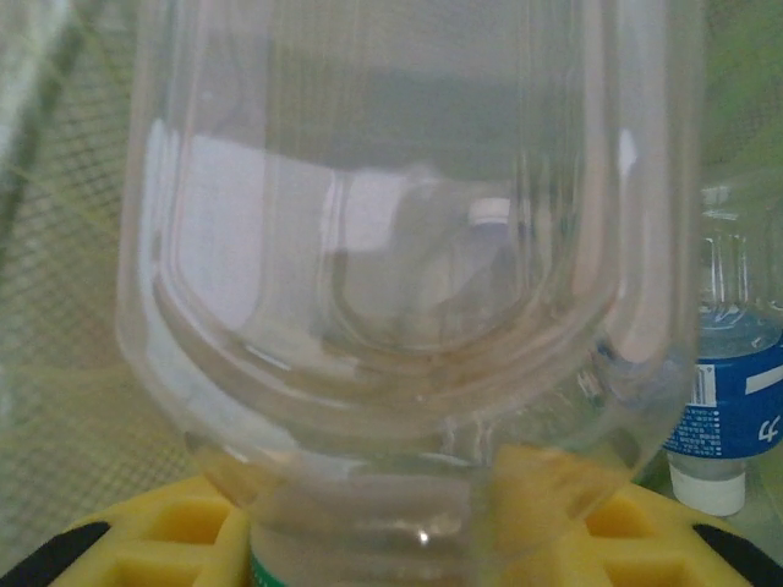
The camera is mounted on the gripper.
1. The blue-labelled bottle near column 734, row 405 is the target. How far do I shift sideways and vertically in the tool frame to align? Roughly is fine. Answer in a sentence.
It's 0.13 m to the right and 0.05 m down.
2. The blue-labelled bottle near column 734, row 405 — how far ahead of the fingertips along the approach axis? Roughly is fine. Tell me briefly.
Still 0.08 m.
